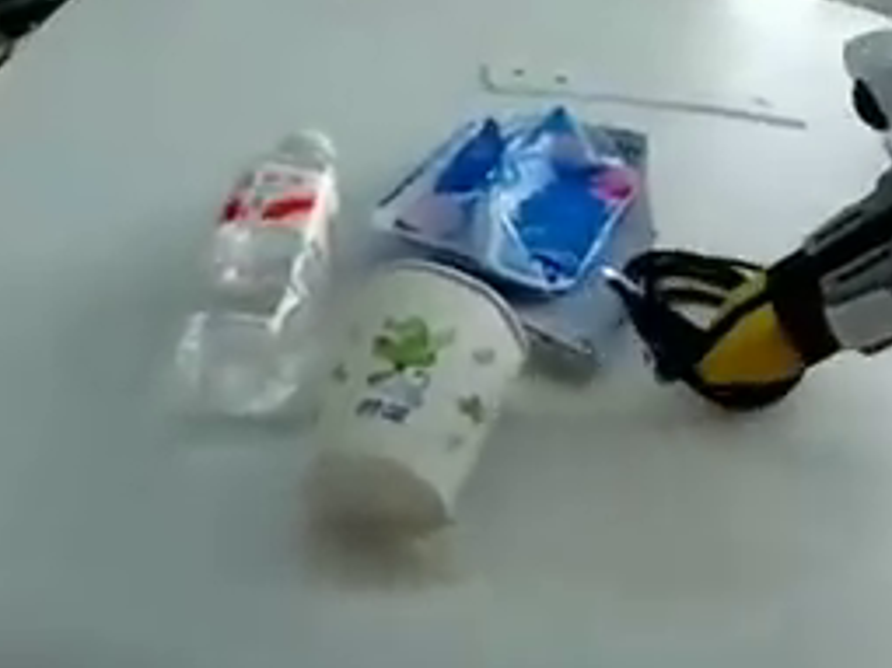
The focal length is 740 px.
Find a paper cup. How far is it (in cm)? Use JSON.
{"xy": [432, 344], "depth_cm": 25.0}
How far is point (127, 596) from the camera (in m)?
0.24
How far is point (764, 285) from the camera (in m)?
0.28
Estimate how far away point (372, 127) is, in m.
0.47
